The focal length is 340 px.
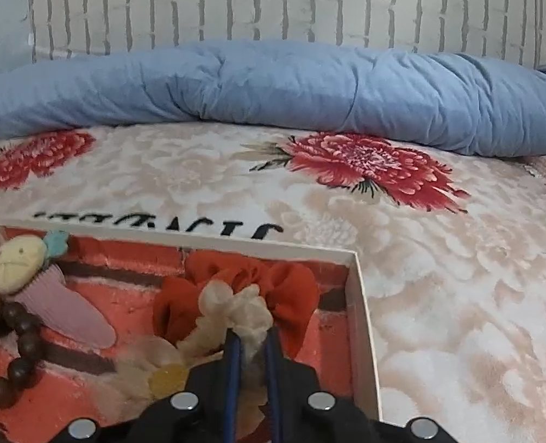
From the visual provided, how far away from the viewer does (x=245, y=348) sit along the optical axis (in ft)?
0.36

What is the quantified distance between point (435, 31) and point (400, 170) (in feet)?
2.35

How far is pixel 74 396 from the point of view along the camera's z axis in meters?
0.14

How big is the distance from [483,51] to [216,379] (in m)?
1.19

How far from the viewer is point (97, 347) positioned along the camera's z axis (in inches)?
6.97

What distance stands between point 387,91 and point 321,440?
585 mm

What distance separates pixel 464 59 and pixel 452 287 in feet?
2.06

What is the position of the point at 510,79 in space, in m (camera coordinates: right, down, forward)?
(0.492, -0.302, 0.515)

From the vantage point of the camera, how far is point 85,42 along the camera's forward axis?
0.88 meters

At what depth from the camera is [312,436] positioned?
0.07 meters

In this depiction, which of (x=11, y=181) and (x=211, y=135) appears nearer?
(x=11, y=181)

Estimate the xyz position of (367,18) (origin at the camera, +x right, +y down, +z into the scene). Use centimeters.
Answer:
(28.5, -60.3, 82.9)

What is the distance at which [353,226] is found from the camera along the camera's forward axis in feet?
0.99

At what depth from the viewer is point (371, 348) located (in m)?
0.16

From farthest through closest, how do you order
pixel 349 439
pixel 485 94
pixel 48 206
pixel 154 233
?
pixel 485 94, pixel 48 206, pixel 154 233, pixel 349 439

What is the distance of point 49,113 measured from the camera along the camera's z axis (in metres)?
0.57

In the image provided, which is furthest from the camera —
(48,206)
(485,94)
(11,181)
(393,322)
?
(485,94)

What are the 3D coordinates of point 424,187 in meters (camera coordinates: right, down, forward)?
(0.196, -0.047, 0.403)

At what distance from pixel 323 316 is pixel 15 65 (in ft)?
4.46

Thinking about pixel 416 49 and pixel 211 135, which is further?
pixel 416 49

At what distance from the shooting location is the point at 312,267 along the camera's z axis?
0.23 meters

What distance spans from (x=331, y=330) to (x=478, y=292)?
5.30 inches

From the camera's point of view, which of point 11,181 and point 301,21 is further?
point 301,21
